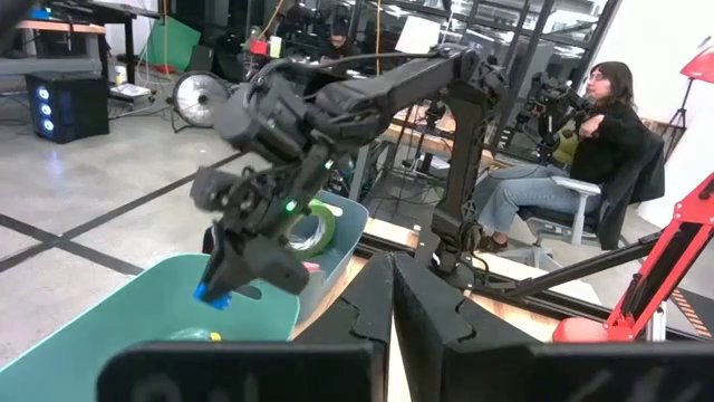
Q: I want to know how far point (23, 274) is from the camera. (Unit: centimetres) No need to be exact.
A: 157 centimetres.
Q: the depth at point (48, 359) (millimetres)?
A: 323 millimetres.
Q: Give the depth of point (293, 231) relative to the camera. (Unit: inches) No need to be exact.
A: 28 inches.
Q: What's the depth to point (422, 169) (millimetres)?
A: 3234 millimetres.
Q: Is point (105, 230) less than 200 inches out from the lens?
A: Yep.
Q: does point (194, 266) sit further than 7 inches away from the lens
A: Yep.
